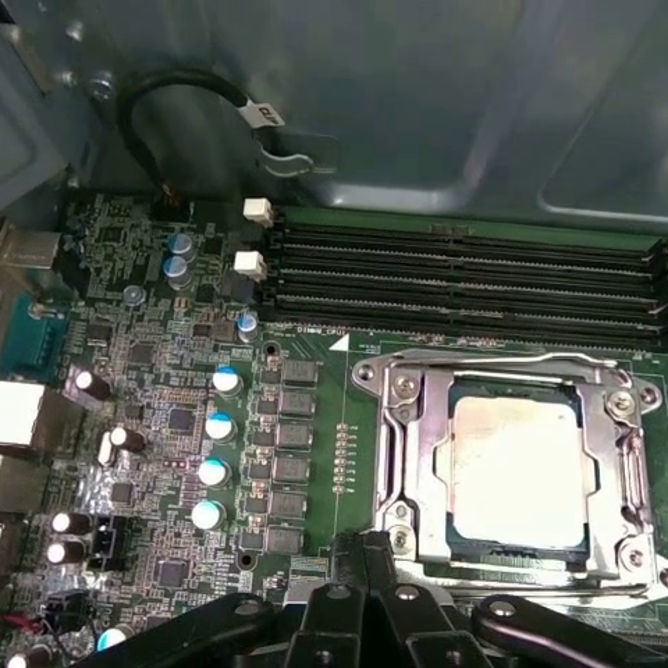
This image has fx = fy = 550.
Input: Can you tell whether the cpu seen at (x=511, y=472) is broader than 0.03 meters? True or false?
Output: True
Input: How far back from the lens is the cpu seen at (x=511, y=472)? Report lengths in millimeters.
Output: 168
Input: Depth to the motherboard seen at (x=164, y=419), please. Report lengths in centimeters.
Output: 17.9
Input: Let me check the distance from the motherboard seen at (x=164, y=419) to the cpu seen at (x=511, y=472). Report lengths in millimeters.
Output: 111
